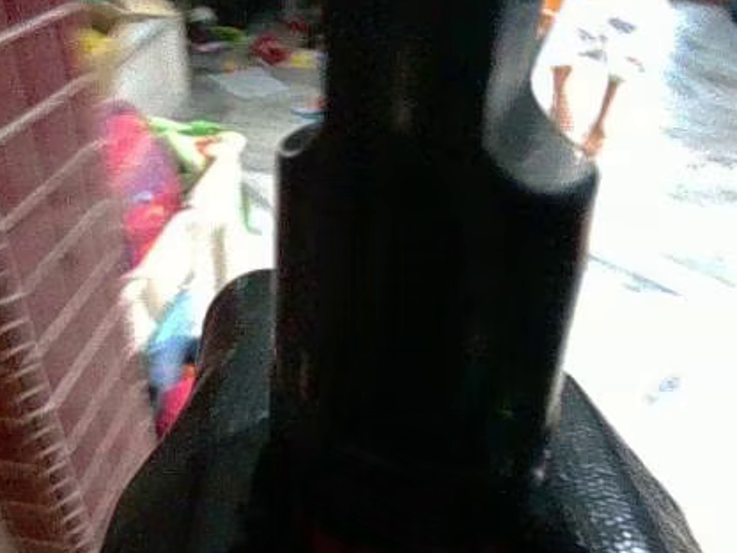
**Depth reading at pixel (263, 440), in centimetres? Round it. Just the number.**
6

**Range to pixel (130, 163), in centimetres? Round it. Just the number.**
80

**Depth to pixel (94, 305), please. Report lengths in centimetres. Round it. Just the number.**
58

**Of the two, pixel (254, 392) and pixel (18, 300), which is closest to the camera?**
pixel (254, 392)

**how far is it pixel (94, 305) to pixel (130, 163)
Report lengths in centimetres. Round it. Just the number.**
27

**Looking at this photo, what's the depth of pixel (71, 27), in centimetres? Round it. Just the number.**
50

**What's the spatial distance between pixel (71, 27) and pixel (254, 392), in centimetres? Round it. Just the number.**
52

